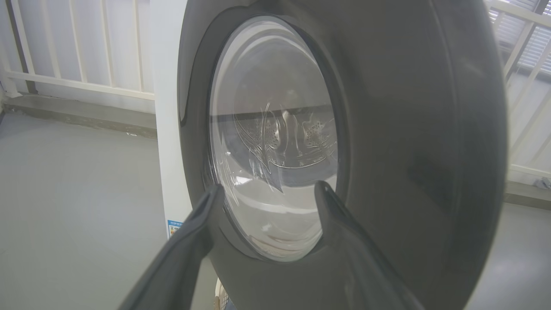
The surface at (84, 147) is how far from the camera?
Estimated at 111.1 centimeters.
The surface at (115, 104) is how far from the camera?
Estimated at 145.2 centimeters.
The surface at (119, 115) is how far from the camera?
Estimated at 138.5 centimeters.
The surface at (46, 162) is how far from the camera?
Estimated at 93.7 centimeters.
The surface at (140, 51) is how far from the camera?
Estimated at 121.2 centimeters.
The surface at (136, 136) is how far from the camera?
Estimated at 134.6 centimeters.
